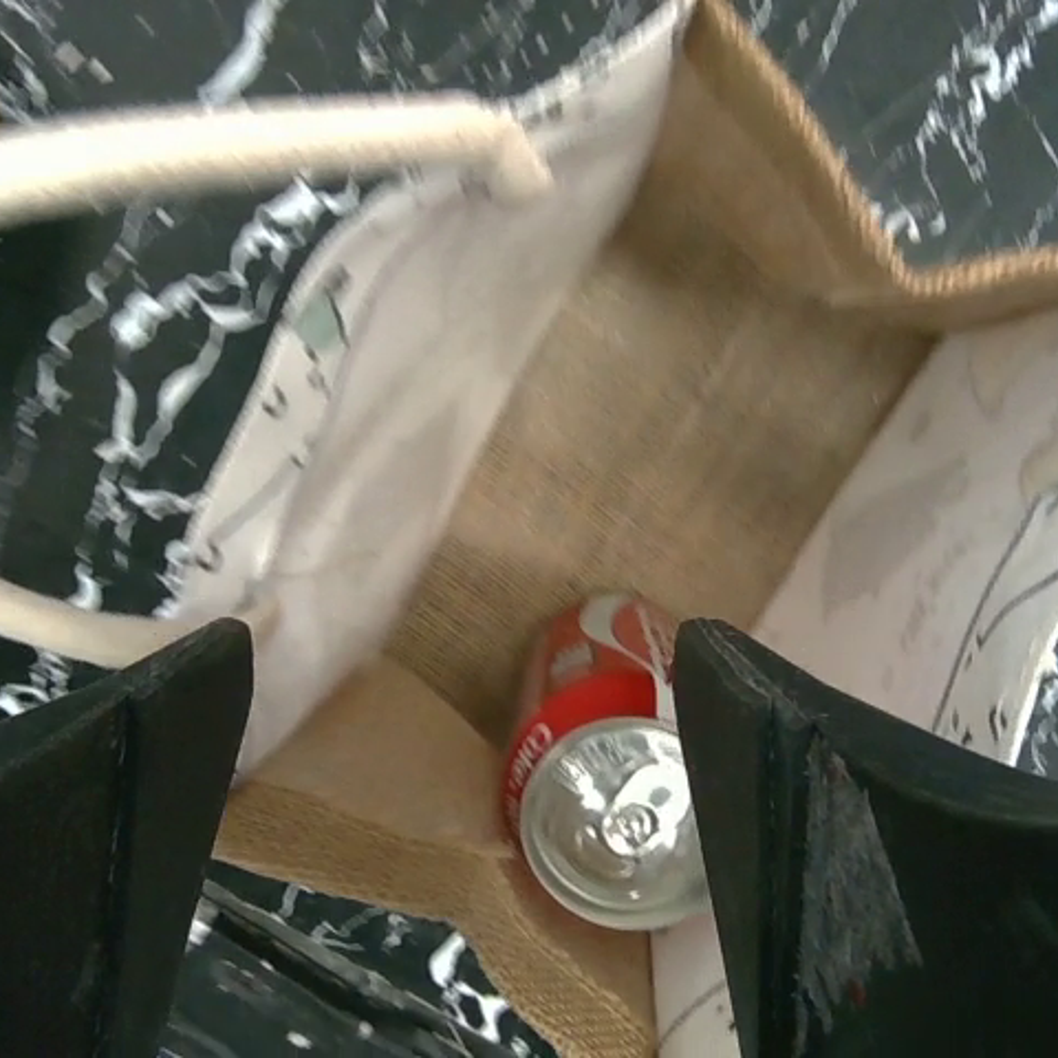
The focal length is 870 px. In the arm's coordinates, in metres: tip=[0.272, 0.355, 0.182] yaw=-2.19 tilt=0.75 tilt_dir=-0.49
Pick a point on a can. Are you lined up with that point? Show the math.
Can: pixel (600, 816)
Where the gripper would land if lowered vertically: (529, 521)
Offset right in the image ≈ 0.026 m
Offset up in the image ≈ -0.057 m
Image right, in the arm's axes = (cos(yaw), sin(yaw)) = (cos(-2.19), sin(-2.19)) = (-0.580, -0.814)
Image up, in the arm's axes = (-sin(yaw), cos(yaw)) = (0.814, -0.580)
Move = offset right × image right + offset up × image up = 0.026 × (-0.580, -0.814) + (-0.057) × (0.814, -0.580) = (-0.061, 0.012) m
Target = tip + move = (0.272, 0.355) + (-0.061, 0.012) = (0.211, 0.367) m
Length of the move = √((-0.061)² + 0.012²) = 0.062 m
Lined up (within 0.02 m)? 0.062 ≥ 0.02, so no
